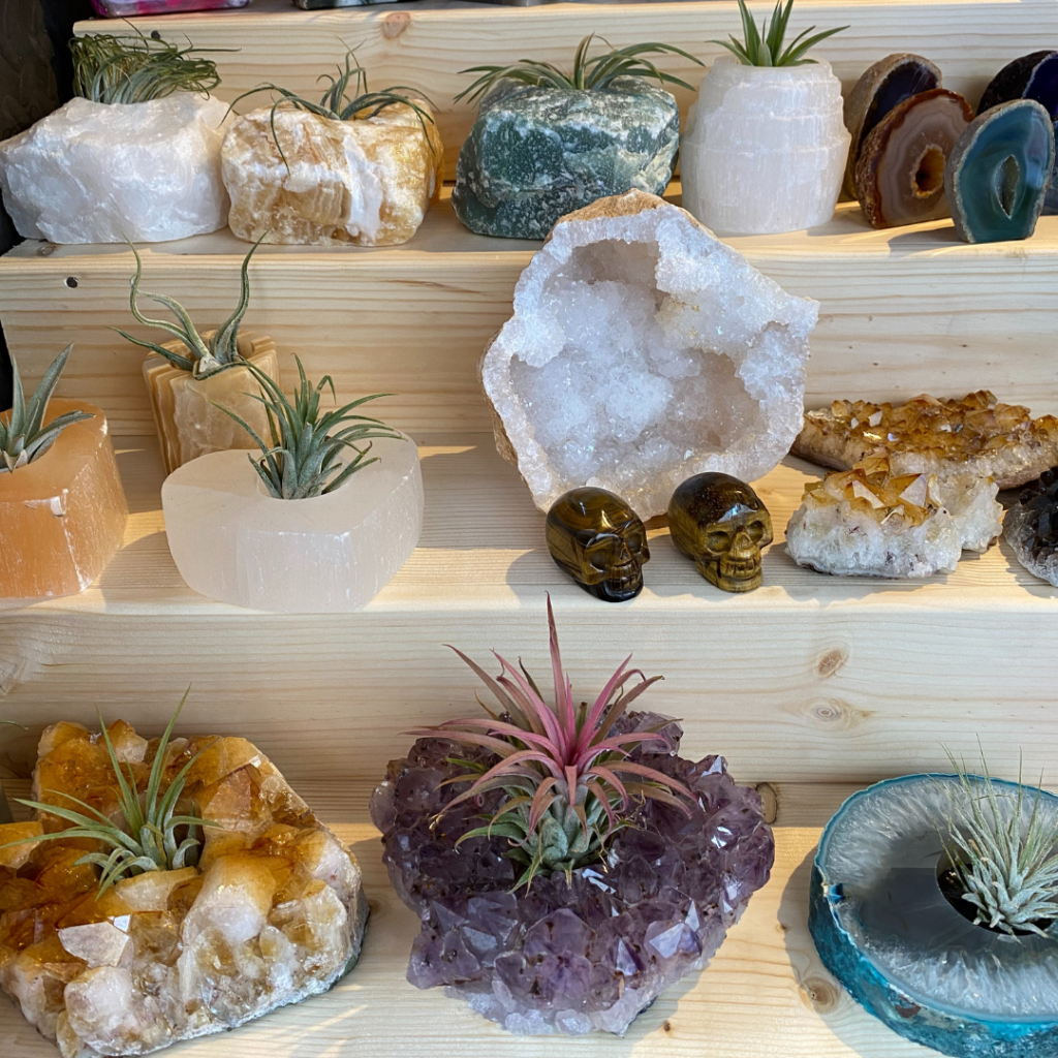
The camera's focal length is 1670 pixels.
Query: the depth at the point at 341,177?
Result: I'd say 716 millimetres.
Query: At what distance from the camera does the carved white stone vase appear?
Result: Approximately 715 millimetres.
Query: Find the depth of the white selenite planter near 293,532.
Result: 632 millimetres, roughly.
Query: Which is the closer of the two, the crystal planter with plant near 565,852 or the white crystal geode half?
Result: That's the crystal planter with plant.
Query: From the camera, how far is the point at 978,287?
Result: The point at 978,287 sits about 716 millimetres away.
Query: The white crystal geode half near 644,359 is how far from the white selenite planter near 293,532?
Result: roughly 176 millimetres
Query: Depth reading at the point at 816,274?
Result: Its depth is about 716 millimetres.
